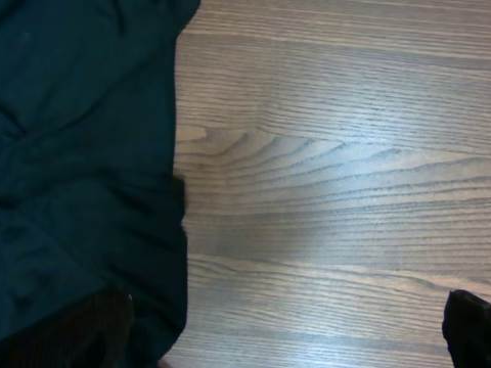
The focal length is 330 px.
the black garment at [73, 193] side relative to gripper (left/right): left
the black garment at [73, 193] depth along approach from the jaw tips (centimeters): 19.4
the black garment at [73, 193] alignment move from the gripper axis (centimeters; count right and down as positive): [-19.6, 6.7]
